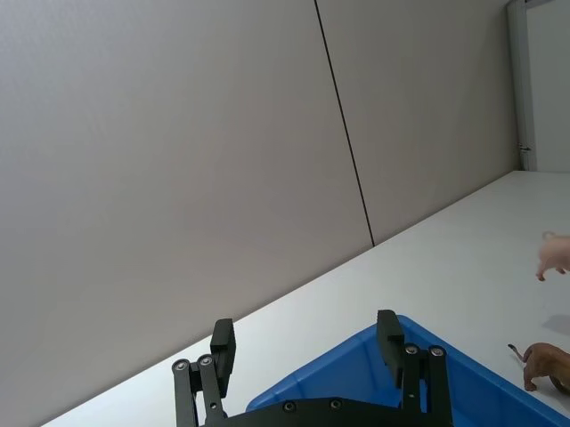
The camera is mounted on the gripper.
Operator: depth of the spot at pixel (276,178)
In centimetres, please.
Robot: 53.6 centimetres
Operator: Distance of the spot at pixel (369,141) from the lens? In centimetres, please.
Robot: 60.7 centimetres
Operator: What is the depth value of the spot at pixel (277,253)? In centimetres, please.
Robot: 55.5 centimetres
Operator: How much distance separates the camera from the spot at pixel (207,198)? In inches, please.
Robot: 19.4 inches
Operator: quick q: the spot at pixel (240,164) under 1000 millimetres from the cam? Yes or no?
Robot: yes
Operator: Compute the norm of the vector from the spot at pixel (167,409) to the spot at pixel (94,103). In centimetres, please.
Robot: 36.8 centimetres
